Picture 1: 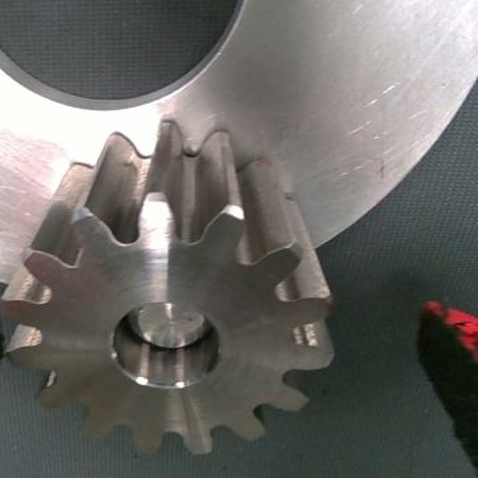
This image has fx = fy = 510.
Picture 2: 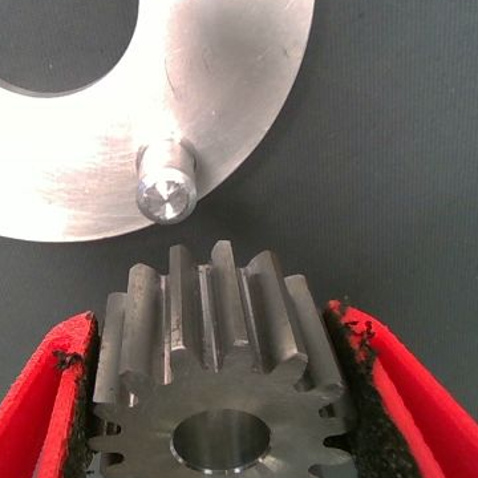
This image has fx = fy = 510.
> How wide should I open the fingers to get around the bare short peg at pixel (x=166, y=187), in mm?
14 millimetres.
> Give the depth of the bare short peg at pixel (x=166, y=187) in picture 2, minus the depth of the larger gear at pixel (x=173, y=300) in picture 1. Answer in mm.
43 millimetres.
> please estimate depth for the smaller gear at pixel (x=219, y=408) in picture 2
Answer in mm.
76 millimetres.
